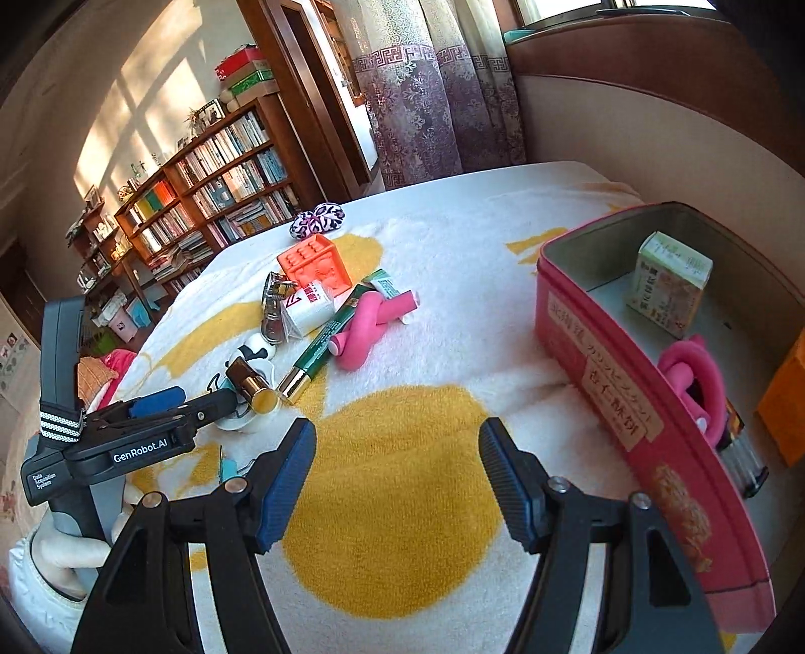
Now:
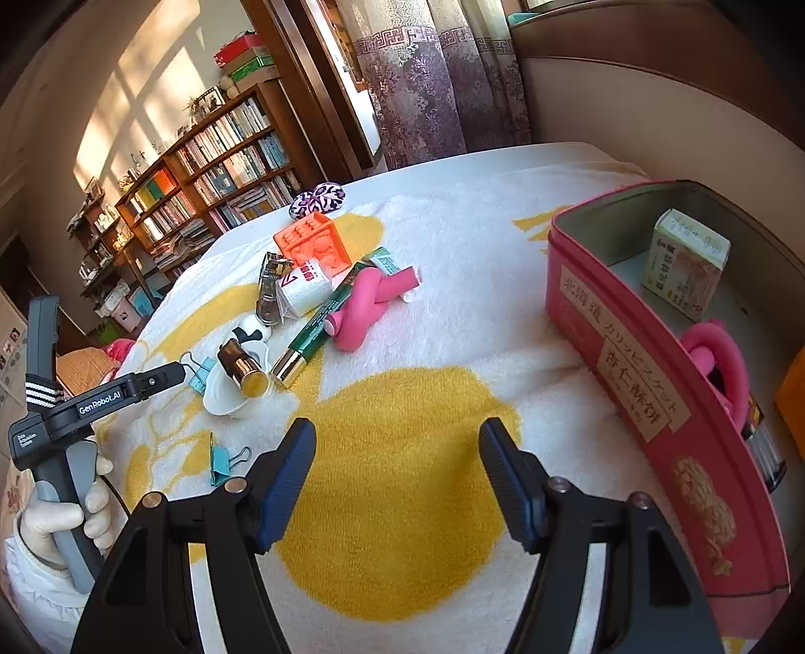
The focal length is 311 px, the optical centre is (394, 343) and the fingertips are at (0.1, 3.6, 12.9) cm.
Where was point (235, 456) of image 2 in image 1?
[243, 468]
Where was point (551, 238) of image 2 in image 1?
[539, 266]
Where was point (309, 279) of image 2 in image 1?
[313, 301]
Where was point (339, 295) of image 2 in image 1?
[341, 316]
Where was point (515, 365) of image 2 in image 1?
[505, 384]
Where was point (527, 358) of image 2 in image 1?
[516, 376]
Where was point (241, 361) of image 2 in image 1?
[251, 379]
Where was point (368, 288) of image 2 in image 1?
[369, 310]
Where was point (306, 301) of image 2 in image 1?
[310, 321]
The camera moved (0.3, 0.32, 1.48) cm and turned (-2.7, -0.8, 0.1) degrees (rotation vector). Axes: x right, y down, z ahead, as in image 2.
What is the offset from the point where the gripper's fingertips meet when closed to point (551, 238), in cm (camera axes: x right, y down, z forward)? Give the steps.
Match in image 1: (539, 266)
Lens distortion: too large to triangulate
Depth: about 13.3 cm
Right of the camera: about 7.8 cm
Down from the camera: about -5.2 cm
From the fingertips = (right, down, depth) - fingertips = (7.8, -5.2, 13.3) - (0.1, 3.6, 12.9) = (7.7, -8.8, 0.4) cm
Is that point where the fingertips would close? no
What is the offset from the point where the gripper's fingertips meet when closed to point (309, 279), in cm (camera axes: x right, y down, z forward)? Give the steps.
Match in image 1: (313, 301)
Lens distortion: small
With the camera's turn undone = (313, 301) rotated by (2.7, 0.8, -0.1) degrees = (317, 286)
Parallax in x = 317 - 309 = 8 px, too small to triangulate
Depth: about 23.9 cm
Right of the camera: about -6.8 cm
Down from the camera: about -5.1 cm
From the fingertips = (right, down, depth) - fingertips = (-6.8, -5.1, 23.9) - (0.1, 3.6, 12.9) = (-6.9, -8.7, 11.0) cm
Is that point where the fingertips would close? no
